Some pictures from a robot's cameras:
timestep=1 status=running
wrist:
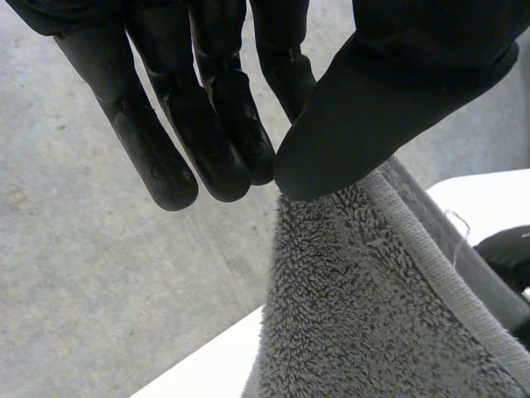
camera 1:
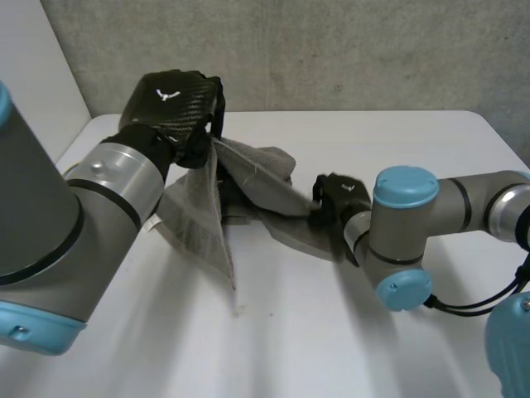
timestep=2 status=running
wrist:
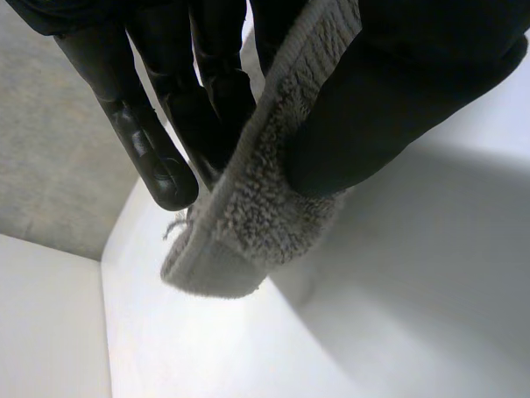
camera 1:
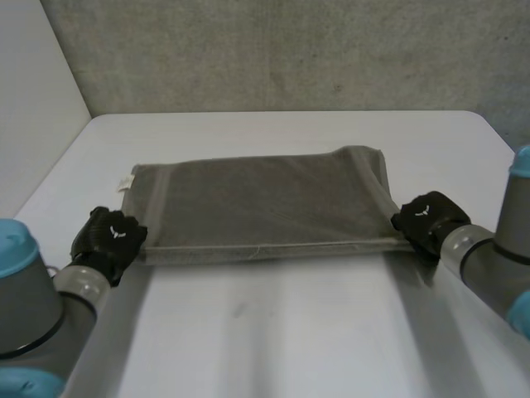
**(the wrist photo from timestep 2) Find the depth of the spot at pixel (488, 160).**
Around 5.6 inches

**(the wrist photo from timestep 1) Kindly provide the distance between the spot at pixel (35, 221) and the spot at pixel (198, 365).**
Around 15.0 inches

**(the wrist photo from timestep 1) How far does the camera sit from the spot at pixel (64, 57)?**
Around 24.1 inches

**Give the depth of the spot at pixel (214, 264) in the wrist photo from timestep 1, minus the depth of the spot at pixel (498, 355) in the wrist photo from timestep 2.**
23.0 inches

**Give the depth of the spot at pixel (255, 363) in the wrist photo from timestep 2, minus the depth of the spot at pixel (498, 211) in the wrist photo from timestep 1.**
-16.2 inches

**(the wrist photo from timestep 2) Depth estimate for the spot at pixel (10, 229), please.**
Around 24.7 inches

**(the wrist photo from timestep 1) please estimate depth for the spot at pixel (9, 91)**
Around 22.8 inches

